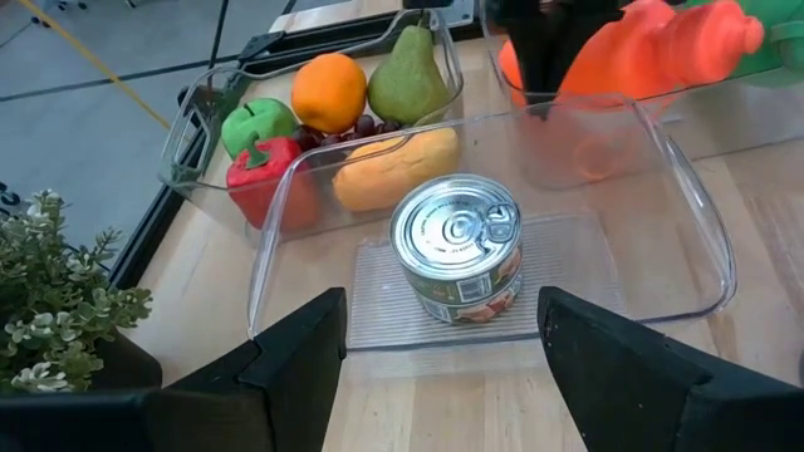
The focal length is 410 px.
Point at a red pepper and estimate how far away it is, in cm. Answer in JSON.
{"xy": [265, 182], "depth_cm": 33.1}
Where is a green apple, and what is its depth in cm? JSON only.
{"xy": [254, 126], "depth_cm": 37.9}
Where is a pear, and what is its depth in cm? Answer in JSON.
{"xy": [411, 83], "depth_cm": 37.1}
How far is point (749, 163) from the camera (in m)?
0.32
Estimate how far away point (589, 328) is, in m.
0.08
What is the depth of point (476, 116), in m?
0.43
